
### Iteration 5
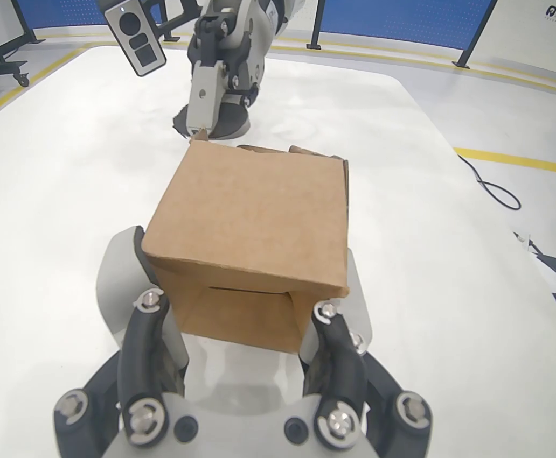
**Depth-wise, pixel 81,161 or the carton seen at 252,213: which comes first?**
The carton seen at 252,213.

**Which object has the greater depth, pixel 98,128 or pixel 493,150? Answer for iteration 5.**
Pixel 493,150.

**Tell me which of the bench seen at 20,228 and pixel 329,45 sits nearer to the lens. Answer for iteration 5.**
The bench seen at 20,228.


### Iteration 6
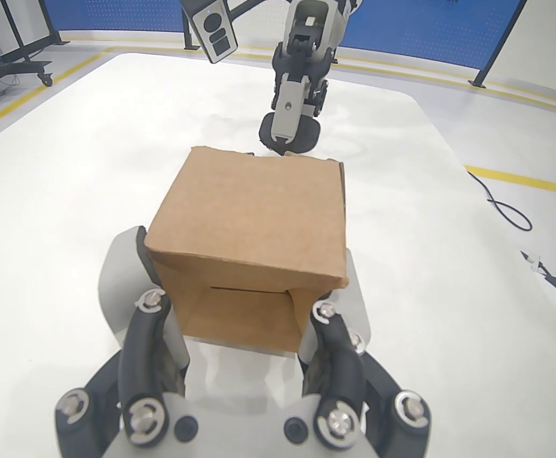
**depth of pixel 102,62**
~86.6 inches.

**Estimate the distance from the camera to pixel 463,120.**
~82.2 inches.

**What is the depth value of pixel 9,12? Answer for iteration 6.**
~70.8 inches.

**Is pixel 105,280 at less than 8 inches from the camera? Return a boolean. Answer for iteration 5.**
True

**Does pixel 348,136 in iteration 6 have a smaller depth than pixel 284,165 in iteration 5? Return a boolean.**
False

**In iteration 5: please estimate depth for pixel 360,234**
~9.0 inches.

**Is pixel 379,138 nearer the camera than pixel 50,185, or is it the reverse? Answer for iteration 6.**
Pixel 50,185.

